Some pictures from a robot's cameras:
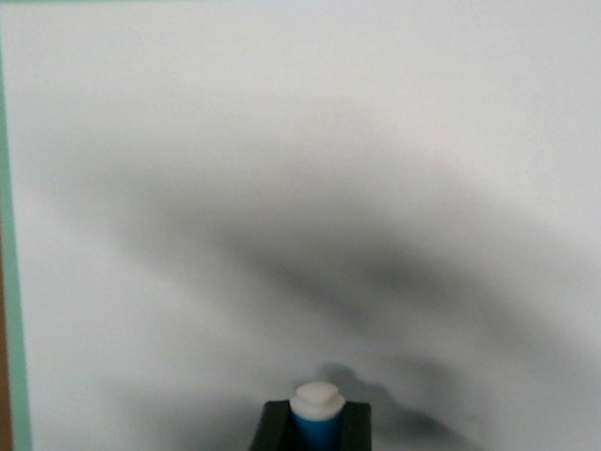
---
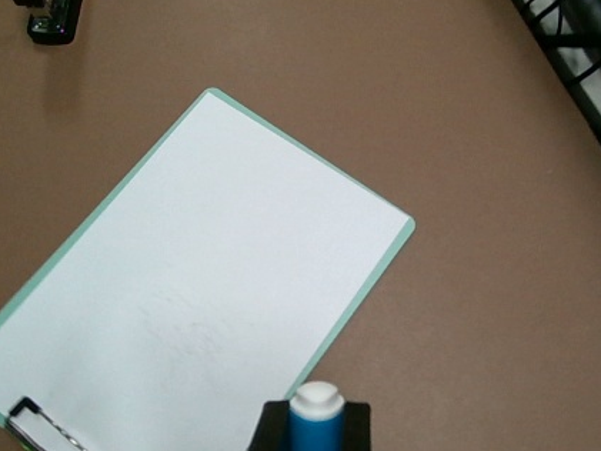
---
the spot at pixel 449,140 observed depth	465 mm
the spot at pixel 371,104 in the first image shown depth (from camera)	180 mm
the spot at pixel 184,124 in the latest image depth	492 mm
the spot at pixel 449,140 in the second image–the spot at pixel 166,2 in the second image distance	298 mm
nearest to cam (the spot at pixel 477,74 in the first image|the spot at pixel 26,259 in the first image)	The spot at pixel 477,74 in the first image
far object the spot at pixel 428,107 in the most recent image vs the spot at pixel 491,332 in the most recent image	The spot at pixel 428,107 in the most recent image
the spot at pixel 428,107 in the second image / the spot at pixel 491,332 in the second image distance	201 mm
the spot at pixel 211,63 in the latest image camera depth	512 mm
